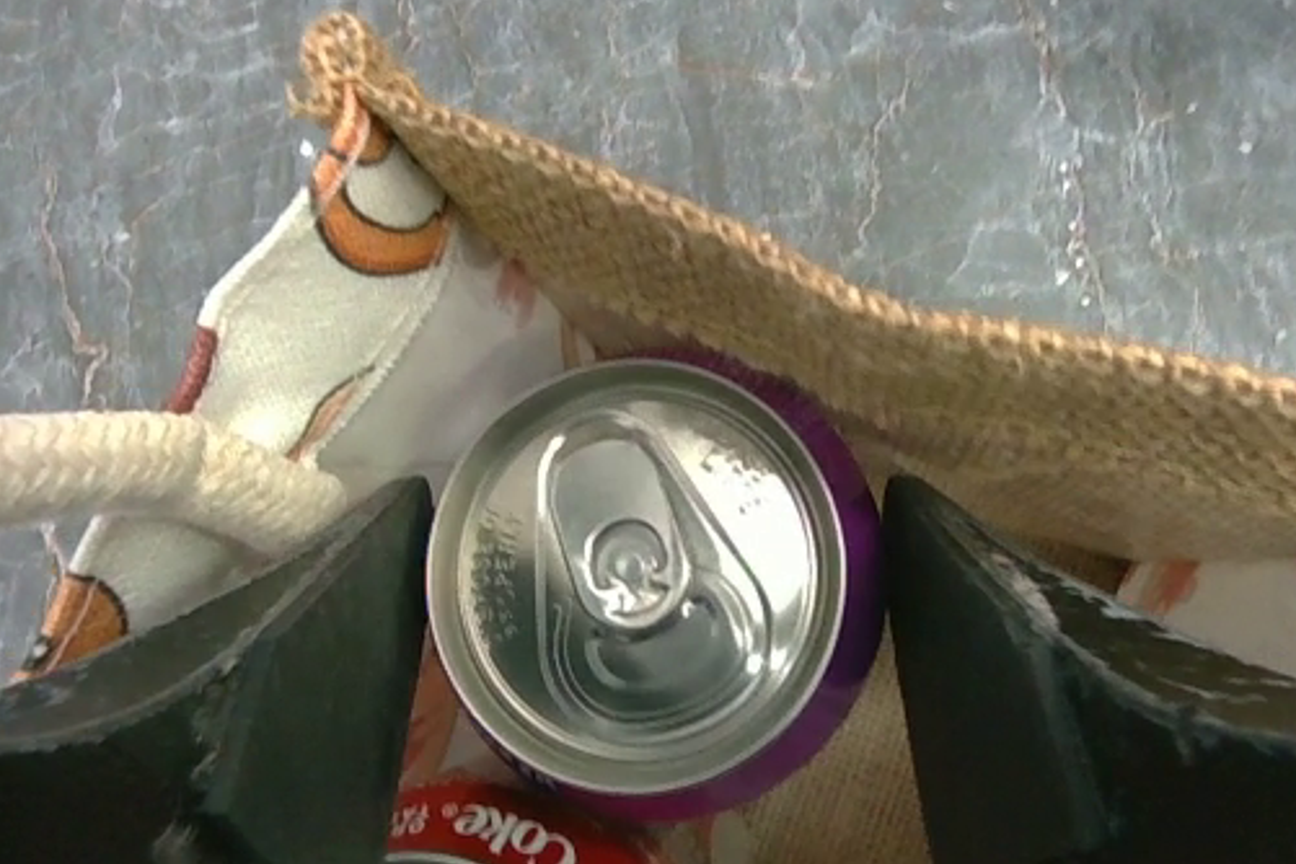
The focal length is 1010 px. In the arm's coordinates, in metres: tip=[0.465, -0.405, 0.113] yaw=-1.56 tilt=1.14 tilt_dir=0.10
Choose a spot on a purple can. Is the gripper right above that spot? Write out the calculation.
Purple can: at (653, 585)
Going straight down, the gripper lands at: (656, 495)
Error right in the picture ≈ 0.005 m
Error up in the picture ≈ -0.014 m
Picture right, in the arm's axes = (cos(yaw), sin(yaw)) = (cos(-1.56), sin(-1.56)) = (0.011, -1.000)
Picture up, in the arm's axes = (-sin(yaw), cos(yaw)) = (1.000, 0.011)
Move = error right × picture right + error up × picture up = 0.005 × (0.011, -1.000) + (-0.014) × (1.000, 0.011) = (-0.014, -0.005) m
New position = tip + move = (0.465, -0.405) + (-0.014, -0.005) = (0.451, -0.410) m
Length of the move = √((-0.014)² + (-0.005)²) = 0.015 m
Lined up (within 0.02 m)? 0.015 < 0.02, so yes
